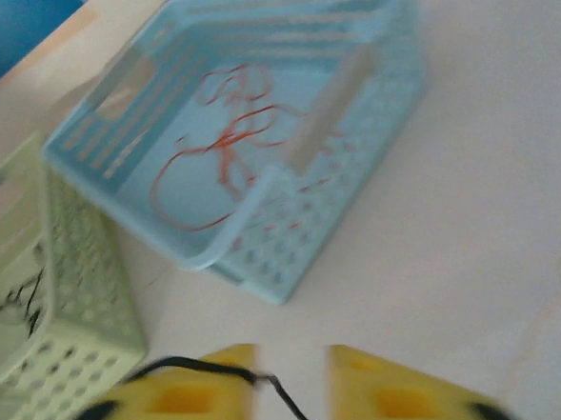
Prompt: Relative to the gripper, how far over to the left or right is the blue basket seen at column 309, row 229? In metres, please. Leave out the unit. Use signs: + is right.
Response: 0.010

Prompt: By how much should the gripper move forward to bring its tips level with the blue basket? In metres, please. Leave out the unit.
Response: 0.129

